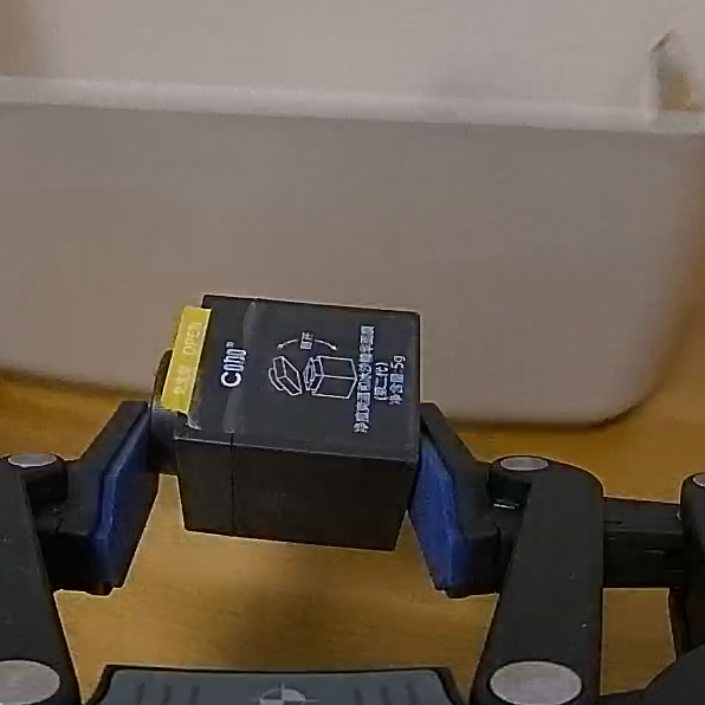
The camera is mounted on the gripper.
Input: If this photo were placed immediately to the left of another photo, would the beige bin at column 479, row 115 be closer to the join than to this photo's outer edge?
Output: yes
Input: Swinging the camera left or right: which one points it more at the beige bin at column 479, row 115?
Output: right
